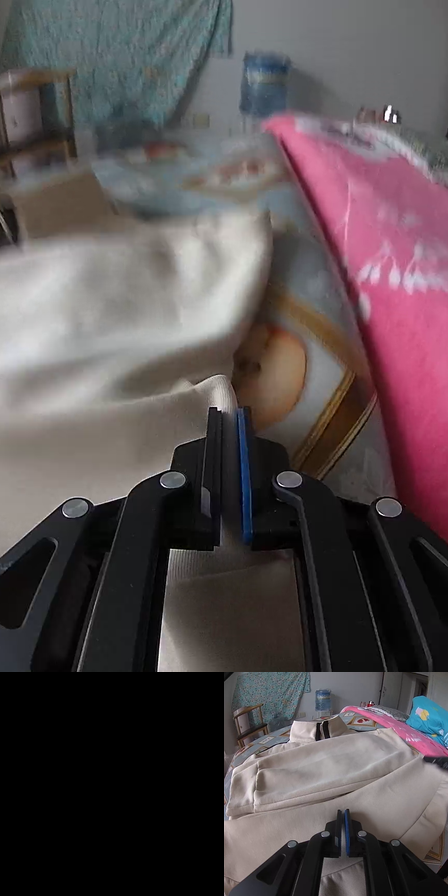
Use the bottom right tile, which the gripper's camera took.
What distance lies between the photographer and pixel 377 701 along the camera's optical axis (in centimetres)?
169.0

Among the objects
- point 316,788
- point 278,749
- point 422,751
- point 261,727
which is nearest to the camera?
point 316,788

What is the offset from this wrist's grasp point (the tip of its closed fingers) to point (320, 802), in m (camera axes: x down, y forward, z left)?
(-0.015, 0.007, 0.027)

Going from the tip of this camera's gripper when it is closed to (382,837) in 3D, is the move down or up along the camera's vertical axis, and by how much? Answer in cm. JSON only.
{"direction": "down", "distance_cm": 2.3}

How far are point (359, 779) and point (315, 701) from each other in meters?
1.821

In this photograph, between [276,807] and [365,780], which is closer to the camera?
[276,807]

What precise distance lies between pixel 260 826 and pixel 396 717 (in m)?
0.924

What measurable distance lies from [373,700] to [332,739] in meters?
2.380

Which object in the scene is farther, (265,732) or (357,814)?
(265,732)

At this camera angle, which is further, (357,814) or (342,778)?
(342,778)

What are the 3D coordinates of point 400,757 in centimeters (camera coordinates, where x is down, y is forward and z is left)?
(-5.9, 19.3, -14.0)

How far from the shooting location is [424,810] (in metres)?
0.121

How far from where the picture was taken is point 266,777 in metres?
0.150

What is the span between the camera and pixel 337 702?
1.516m

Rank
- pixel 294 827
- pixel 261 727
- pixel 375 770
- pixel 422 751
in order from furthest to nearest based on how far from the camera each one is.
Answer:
pixel 261 727 → pixel 422 751 → pixel 375 770 → pixel 294 827

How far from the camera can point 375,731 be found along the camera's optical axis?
0.323 metres

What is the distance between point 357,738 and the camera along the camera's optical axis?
0.259 meters

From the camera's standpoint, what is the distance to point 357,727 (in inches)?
15.21

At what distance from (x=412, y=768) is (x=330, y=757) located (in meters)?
0.174

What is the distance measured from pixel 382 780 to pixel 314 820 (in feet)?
0.382

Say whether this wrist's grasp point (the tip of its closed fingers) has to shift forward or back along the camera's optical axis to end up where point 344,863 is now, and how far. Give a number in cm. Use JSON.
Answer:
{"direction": "back", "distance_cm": 4.4}

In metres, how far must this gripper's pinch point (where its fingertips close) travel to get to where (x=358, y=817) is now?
0.023

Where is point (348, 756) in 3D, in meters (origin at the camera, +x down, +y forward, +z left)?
(-0.057, 0.209, -0.025)

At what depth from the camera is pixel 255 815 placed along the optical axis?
0.360ft

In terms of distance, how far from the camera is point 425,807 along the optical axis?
0.123m

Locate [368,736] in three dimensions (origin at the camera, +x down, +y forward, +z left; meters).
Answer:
(-0.139, 0.274, -0.094)

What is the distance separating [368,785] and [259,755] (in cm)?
27.4
